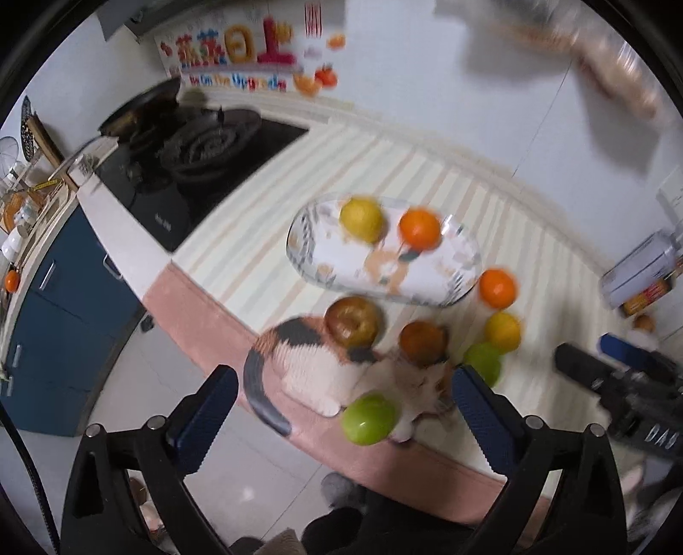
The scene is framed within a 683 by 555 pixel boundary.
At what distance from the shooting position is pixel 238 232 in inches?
15.65

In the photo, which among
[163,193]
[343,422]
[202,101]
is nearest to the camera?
[343,422]

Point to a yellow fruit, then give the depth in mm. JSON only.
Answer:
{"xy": [361, 218], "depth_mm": 339}

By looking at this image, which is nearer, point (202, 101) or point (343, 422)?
point (343, 422)

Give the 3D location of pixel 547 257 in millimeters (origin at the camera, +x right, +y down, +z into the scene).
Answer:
(392, -63, 390)

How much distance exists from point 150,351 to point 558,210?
1.66 meters

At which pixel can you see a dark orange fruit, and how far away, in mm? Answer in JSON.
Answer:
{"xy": [423, 341], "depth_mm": 280}

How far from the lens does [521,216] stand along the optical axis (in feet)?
1.40

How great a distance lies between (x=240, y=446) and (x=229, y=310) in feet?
2.97

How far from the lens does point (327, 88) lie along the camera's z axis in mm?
468

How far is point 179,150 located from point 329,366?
1.879ft

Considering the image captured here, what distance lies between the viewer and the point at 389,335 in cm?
33.3

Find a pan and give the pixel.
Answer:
[142, 105]

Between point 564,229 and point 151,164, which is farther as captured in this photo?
point 151,164

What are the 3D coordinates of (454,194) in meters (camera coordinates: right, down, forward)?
(0.209, -0.181, 0.439)

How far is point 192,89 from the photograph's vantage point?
62.6 cm

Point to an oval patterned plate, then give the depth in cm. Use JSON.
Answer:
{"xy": [430, 278], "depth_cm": 35.9}

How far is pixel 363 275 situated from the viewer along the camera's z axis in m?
0.36

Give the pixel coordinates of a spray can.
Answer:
(636, 267)

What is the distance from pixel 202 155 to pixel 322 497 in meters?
1.24

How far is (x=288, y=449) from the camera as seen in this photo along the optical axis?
927 millimetres

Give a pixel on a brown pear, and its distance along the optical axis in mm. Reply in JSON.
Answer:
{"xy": [351, 321], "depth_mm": 283}

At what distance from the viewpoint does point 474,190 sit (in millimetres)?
446
